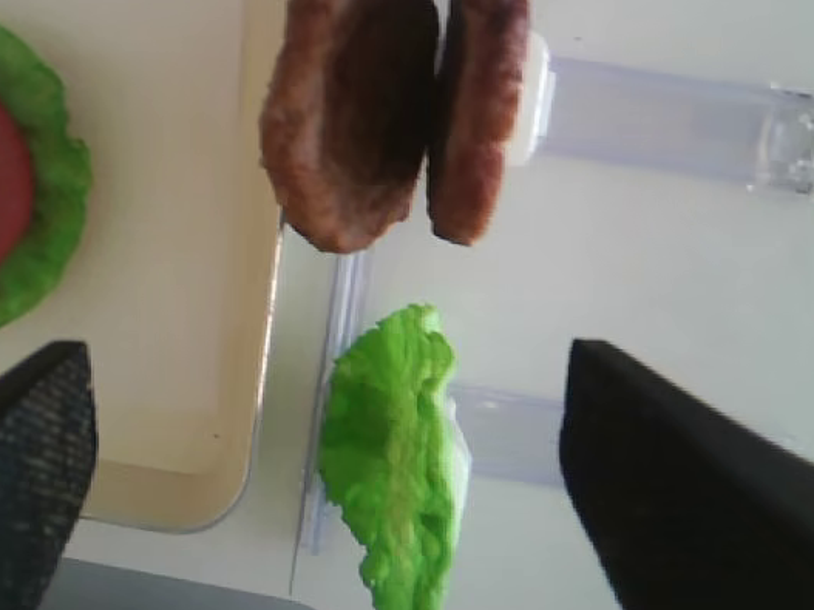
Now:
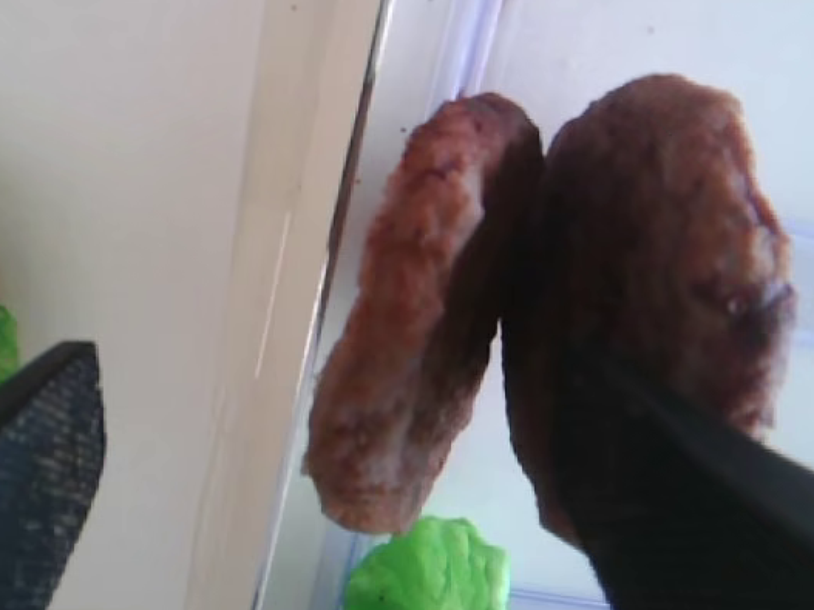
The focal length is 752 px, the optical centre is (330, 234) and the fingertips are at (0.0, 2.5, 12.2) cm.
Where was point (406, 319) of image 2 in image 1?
[309, 48]
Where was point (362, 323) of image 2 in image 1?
[285, 55]
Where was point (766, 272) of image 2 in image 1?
out of view
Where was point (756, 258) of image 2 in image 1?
out of view
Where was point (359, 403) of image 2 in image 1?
[286, 103]
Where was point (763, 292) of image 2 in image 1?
out of view
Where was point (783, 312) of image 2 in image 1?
[518, 10]
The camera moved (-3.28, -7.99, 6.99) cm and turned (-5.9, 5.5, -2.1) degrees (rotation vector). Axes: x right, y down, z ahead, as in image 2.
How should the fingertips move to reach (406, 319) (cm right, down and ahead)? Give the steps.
Match in image 1: (309, 48)
Lens distortion: small
Without the rotation = (309, 48) rotated by (5.9, -5.5, 2.1) degrees = (243, -40)
Shift in y = -40 - 319 = -359 px
Pixels from centre = -40 - 234 = -274 px
Depth = (focal length * move down - pixels from centre * move ahead) / shift = (752 * (-7.99) - (-274) * 6.99) / (-359) = (-6008.48 - (-1915.26)) / (-359) = -4093.22 / (-359) = 11.4 cm
Right of the camera = (x - centre x) * depth / focal length = (406 - 330) * 11.4 / 752 = 1.2 cm
Down from the camera = (y - centre y) * depth / focal length = (319 - 234) * 11.4 / 752 = 1.3 cm
From the fingertips = (right, down, depth) - fingertips = (1.2, 1.3, 11.4) - (0.0, 2.5, 12.2) = (1.2, -1.2, -0.8) cm
Between the fingers? maybe
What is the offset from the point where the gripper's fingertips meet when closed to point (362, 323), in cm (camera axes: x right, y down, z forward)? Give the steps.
Match in image 1: (285, 55)
Lens distortion: small
Without the rotation = (285, 55) rotated by (5.9, -5.5, 2.1) degrees = (218, -35)
Shift in y = -35 - 323 = -358 px
Pixels from centre = -35 - 234 = -269 px
Depth = (focal length * move down - pixels from centre * move ahead) / shift = (752 * (-7.99) - (-269) * 6.99) / (-358) = (-6008.48 - (-1880.31)) / (-358) = -4128.17 / (-358) = 11.5 cm
Right of the camera = (x - centre x) * depth / focal length = (362 - 330) * 11.5 / 752 = 0.5 cm
Down from the camera = (y - centre y) * depth / focal length = (323 - 234) * 11.5 / 752 = 1.4 cm
From the fingertips = (right, down, depth) - fingertips = (0.5, 1.4, 11.5) - (0.0, 2.5, 12.2) = (0.5, -1.1, -0.7) cm
Between the fingers? maybe
